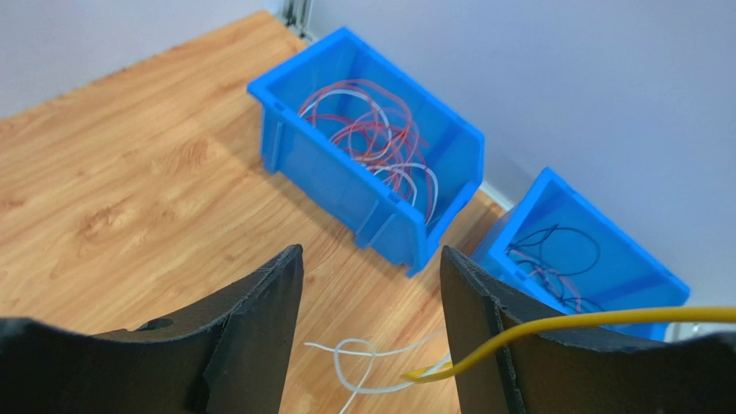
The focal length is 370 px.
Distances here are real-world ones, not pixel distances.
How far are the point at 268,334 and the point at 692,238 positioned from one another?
55.9 centimetres

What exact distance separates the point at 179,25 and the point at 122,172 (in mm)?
207

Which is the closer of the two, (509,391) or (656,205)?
(509,391)

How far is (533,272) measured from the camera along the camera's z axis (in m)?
0.48

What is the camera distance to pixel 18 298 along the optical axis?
307 millimetres

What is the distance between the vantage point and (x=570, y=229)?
439mm

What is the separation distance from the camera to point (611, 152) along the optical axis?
1.492 ft

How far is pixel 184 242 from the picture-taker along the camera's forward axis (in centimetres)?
36.9

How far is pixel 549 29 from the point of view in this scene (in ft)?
1.35

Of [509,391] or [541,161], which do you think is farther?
[541,161]

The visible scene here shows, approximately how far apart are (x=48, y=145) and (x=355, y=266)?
0.33m

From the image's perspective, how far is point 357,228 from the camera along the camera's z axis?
0.42 meters

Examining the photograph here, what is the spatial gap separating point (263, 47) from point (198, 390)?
0.55 meters

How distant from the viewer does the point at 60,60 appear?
0.37 metres

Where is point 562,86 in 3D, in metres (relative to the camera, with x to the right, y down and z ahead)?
(0.226, -0.148, 0.442)

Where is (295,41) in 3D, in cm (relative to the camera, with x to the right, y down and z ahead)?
(-11.5, -25.1, 55.0)

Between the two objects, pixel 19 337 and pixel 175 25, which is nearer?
pixel 19 337

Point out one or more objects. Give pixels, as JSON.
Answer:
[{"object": "white cable", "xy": [368, 361]}, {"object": "yellow cable", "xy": [605, 321]}]
